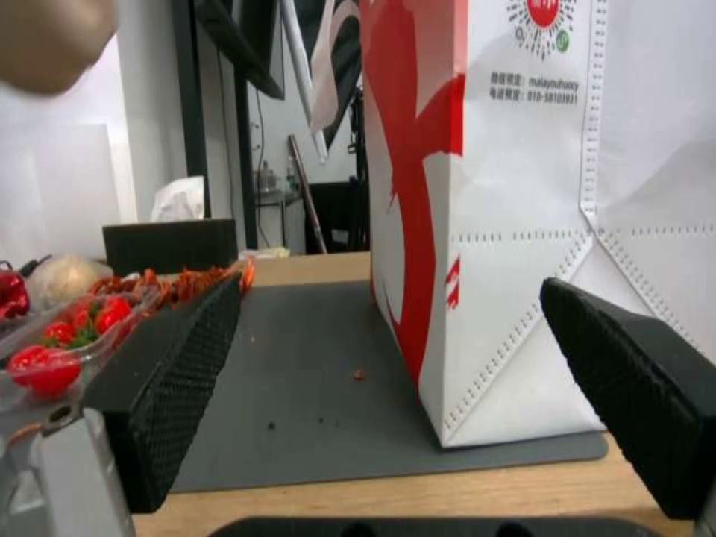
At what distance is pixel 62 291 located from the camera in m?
0.516

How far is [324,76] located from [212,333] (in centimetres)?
22.5

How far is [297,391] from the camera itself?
0.290 meters

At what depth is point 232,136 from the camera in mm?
1263

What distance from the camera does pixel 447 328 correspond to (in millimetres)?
205

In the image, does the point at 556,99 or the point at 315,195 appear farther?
the point at 315,195

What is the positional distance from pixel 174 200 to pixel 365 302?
503mm

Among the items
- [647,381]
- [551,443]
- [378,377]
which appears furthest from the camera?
[378,377]

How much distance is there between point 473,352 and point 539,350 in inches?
1.64

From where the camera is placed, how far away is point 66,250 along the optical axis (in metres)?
0.778

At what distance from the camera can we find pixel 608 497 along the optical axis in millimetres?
189

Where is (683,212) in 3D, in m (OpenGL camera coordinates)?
(0.192, 0.026, -0.215)

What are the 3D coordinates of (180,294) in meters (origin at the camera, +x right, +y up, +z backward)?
(-0.253, -0.025, -0.515)

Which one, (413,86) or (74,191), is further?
(74,191)

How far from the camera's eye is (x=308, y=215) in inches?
109.33

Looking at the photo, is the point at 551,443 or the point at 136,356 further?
the point at 551,443

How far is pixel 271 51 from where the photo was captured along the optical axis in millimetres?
1362

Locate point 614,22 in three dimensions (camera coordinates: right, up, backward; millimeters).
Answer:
(136, 99, -193)

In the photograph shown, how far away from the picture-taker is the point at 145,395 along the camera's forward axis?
0.240 feet

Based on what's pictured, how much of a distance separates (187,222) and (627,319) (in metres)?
0.748

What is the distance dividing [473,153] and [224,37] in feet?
3.189

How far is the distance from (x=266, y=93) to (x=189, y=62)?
0.706m

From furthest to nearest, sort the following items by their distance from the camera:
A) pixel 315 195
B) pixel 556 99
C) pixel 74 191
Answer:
pixel 315 195 → pixel 74 191 → pixel 556 99
